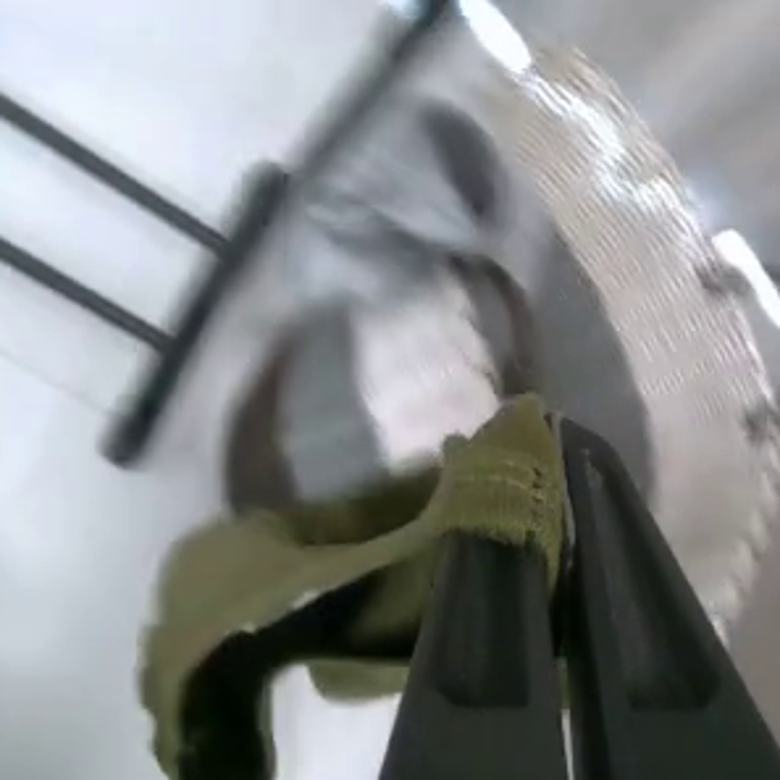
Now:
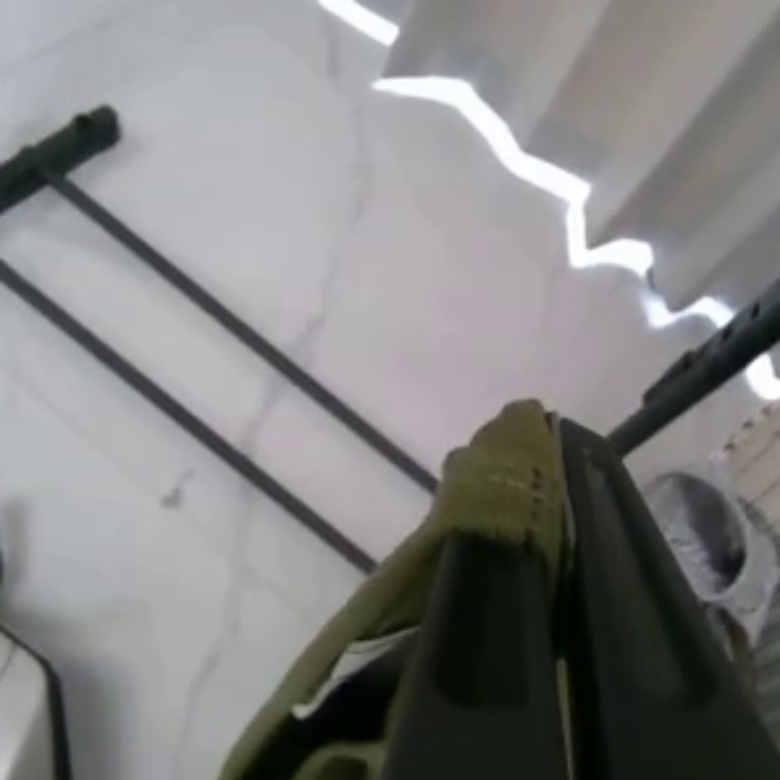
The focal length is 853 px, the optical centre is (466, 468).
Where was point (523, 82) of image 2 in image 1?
out of view
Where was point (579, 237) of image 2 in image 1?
out of view
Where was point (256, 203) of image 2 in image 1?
out of view
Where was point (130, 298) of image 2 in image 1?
out of view
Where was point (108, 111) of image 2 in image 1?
out of view
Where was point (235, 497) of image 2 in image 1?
out of view
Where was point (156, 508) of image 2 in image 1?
out of view
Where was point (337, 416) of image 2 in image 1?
[27, 129]
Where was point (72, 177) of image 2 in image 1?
out of view
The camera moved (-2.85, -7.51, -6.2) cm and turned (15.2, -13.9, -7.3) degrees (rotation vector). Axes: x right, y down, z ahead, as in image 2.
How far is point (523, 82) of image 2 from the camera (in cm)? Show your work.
Same point in image 1: out of view, so can't triangulate
Depth ~ 131.9 cm
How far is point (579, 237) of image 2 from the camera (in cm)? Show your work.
Same point in image 1: out of view, so can't triangulate
Depth ~ 138.4 cm
